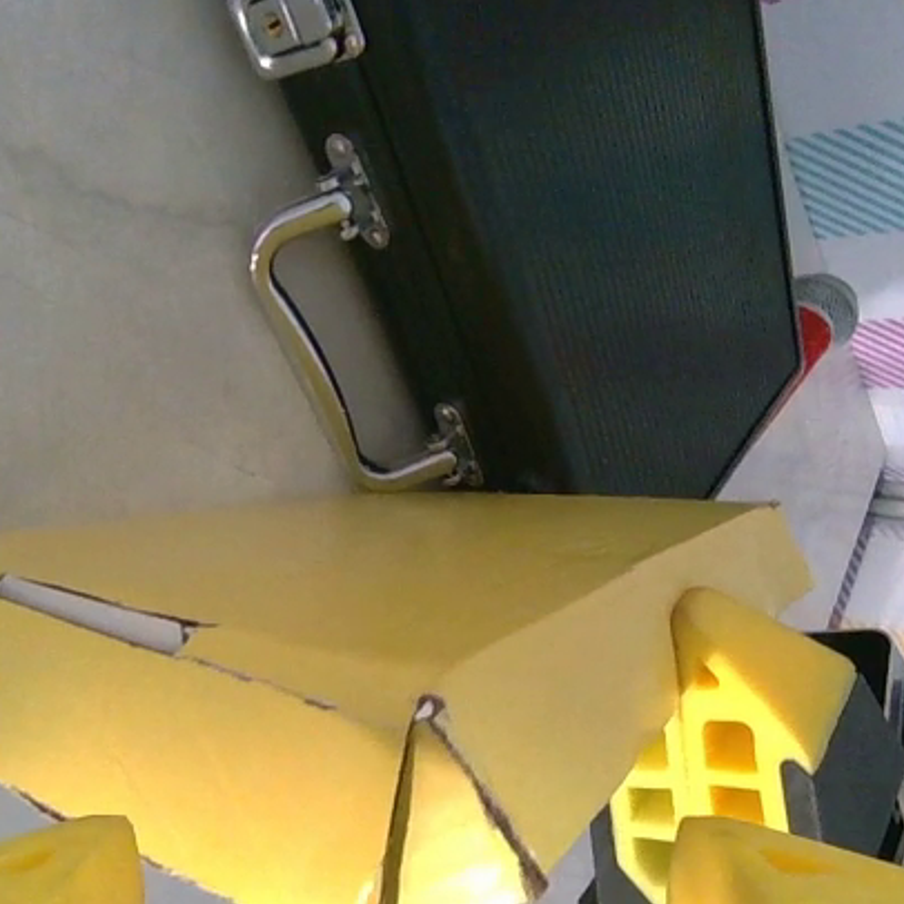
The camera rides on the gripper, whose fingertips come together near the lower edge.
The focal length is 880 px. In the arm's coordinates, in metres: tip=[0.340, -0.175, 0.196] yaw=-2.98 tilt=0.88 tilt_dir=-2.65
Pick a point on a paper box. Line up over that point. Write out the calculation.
Paper box: pixel (355, 713)
Where the gripper would land: (49, 688)
Gap right in the image ≈ 0.010 m
Gap up in the image ≈ 0.008 m (as if seen from straight overhead; perspective puts the point's pixel below the landing spot)
Image right, in the arm's axes = (cos(yaw), sin(yaw)) = (cos(-2.98), sin(-2.98)) = (-0.987, -0.161)
Image up, in the arm's axes = (-sin(yaw), cos(yaw)) = (0.161, -0.987)
Move = gap right · image right + gap up · image up = 0.010 · (-0.987, -0.161) + 0.008 · (0.161, -0.987) = (-0.009, -0.010) m
New position = tip + move = (0.340, -0.175) + (-0.009, -0.010) = (0.331, -0.185) m
Length of the move = √((-0.009)² + (-0.010)²) = 0.013 m
Lined up before moving (within 0.02 m)? 0.013 < 0.02, so yes
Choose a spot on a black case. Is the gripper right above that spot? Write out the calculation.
Black case: pixel (582, 279)
Where the gripper would land: (49, 688)
Gap right in the image ≈ 0.203 m
Gap up in the image ≈ 0.077 m
Image right, in the arm's axes = (cos(yaw), sin(yaw)) = (cos(-2.98), sin(-2.98)) = (-0.987, -0.161)
Image up, in the arm's axes = (-sin(yaw), cos(yaw)) = (0.161, -0.987)
Move = gap right · image right + gap up · image up = 0.203 · (-0.987, -0.161) + 0.077 · (0.161, -0.987) = (-0.188, -0.109) m
New position = tip + move = (0.340, -0.175) + (-0.188, -0.109) = (0.152, -0.284) m
Length of the move = √((-0.188)² + (-0.109)²) = 0.217 m
Lined up (within 0.02 m)? 0.217 ≥ 0.02, so no
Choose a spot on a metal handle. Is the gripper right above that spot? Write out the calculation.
Metal handle: pixel (448, 462)
Where the gripper would land: (49, 688)
Gap right in the image ≈ 0.180 m
Gap up in the image ≈ 0.015 m
Image right, in the arm's axes = (cos(yaw), sin(yaw)) = (cos(-2.98), sin(-2.98)) = (-0.987, -0.161)
Image up, in the arm's axes = (-sin(yaw), cos(yaw)) = (0.161, -0.987)
Move = gap right · image right + gap up · image up = 0.180 · (-0.987, -0.161) + 0.015 · (0.161, -0.987) = (-0.175, -0.044) m
New position = tip + move = (0.340, -0.175) + (-0.175, -0.044) = (0.165, -0.219) m
Length of the move = √((-0.175)² + (-0.044)²) = 0.180 m
Lined up (within 0.02 m)? 0.180 ≥ 0.02, so no
